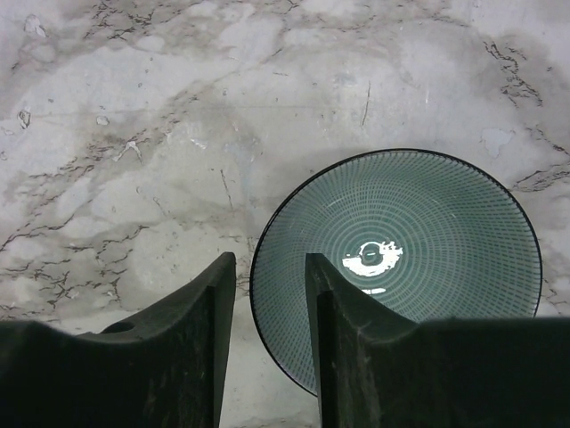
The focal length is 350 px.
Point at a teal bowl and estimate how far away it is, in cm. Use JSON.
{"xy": [402, 259], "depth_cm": 17.9}
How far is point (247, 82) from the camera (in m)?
0.175
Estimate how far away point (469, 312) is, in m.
0.158
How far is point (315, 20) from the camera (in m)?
0.167
